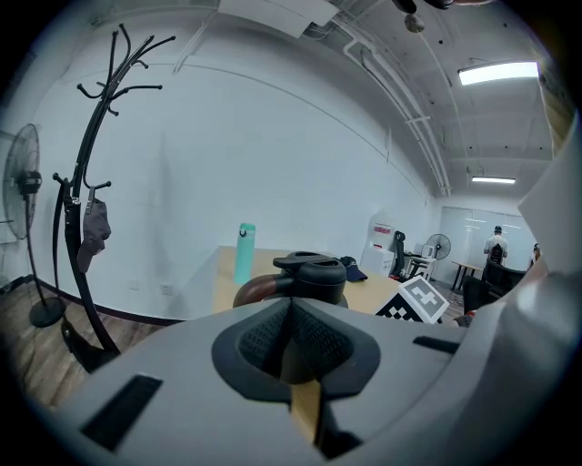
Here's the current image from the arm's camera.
**What distance is the point at (233, 187) from the camera at?
[A] 469 millimeters
[B] 951 millimeters**
B

**Report the depth value at the point at (379, 222).
[A] 802 millimeters
[B] 1676 millimeters**
B

**Determine whether the point at (268, 126) is located at a distance greater than 1500 millimeters from the camera.
[A] Yes
[B] No**
B

**Give me the depth of the point at (193, 136).
[A] 2130 millimeters
[B] 3593 millimeters
[C] 1262 millimeters
[D] 748 millimeters**
D

**depth of the point at (326, 224)
[A] 1411 millimeters
[B] 2978 millimeters**
A

